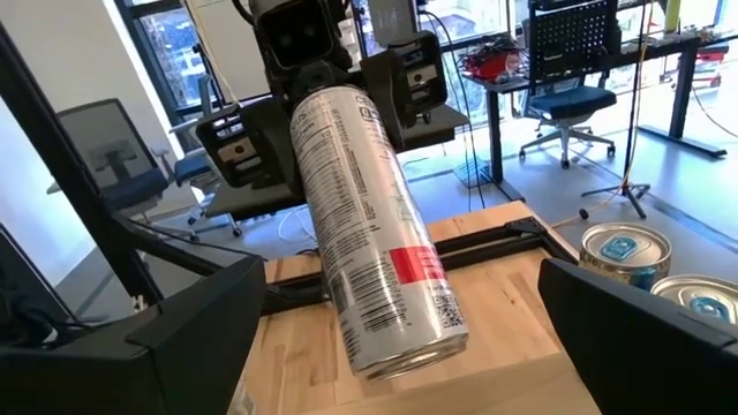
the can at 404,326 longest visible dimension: 15.6 cm.
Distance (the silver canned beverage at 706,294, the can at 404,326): 17.7 cm.
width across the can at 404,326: 5.2 cm.
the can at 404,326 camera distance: 15.7 cm.
